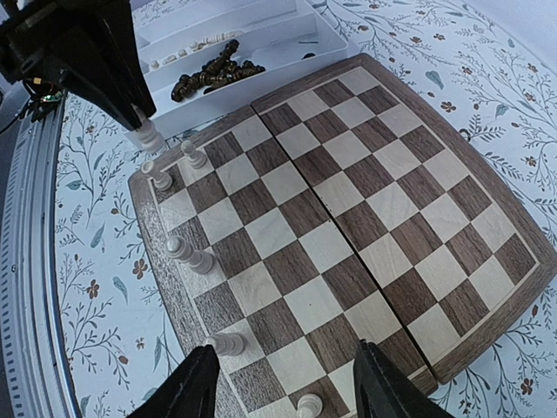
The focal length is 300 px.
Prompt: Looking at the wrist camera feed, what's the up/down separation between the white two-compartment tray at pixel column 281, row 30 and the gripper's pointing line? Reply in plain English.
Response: Should be 149 mm up.

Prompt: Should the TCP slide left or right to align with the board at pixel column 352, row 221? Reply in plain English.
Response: Right, judging by the image.

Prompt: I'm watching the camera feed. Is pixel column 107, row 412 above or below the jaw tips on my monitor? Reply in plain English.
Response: In the frame, pixel column 107, row 412 is below the jaw tips.

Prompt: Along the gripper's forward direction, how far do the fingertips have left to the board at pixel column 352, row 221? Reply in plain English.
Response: 123 mm from the fingertips.

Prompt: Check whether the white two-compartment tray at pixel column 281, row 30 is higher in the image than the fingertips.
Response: Yes.

